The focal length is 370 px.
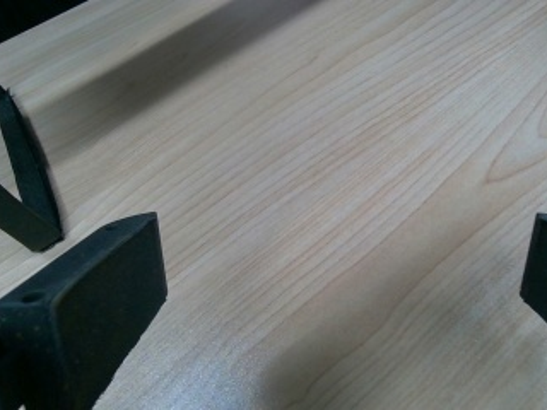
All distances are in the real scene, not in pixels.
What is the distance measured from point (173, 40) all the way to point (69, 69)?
91mm

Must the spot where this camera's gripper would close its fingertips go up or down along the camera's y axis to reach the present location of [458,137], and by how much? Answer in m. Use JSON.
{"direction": "up", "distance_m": 0.036}

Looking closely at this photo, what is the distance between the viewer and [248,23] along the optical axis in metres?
0.275

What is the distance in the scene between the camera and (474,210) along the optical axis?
0.133 m

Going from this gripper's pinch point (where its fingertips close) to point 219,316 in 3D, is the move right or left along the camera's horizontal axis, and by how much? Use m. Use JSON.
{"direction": "left", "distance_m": 0.039}

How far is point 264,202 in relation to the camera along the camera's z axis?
0.164 meters

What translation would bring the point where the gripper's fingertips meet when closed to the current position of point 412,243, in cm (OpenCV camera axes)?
(3.2, 0.8, 2.1)

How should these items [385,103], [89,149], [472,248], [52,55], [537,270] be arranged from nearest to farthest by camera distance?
[537,270], [472,248], [385,103], [89,149], [52,55]

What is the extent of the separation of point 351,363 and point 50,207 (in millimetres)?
161

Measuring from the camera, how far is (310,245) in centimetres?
14.4

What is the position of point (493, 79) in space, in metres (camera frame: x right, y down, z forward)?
(0.108, -0.062, 0.173)

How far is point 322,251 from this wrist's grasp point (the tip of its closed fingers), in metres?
0.031

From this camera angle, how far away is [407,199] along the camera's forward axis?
0.144 meters

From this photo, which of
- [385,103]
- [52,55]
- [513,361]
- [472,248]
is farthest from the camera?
[52,55]

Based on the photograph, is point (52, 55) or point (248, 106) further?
point (52, 55)

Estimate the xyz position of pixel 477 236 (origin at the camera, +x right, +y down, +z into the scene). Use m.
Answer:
(0.073, 0.011, 0.127)

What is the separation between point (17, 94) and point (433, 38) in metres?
0.307

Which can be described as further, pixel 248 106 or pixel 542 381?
pixel 248 106

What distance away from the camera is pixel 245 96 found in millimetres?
217

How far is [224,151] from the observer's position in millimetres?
192

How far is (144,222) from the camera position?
8.7 centimetres

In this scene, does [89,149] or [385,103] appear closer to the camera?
[385,103]

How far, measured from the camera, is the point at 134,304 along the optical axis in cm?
8.1

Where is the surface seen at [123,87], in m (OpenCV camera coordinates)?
(-0.103, -0.081, 0.263)

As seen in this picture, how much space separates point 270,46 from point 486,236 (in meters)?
0.183

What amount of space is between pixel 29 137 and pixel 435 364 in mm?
264
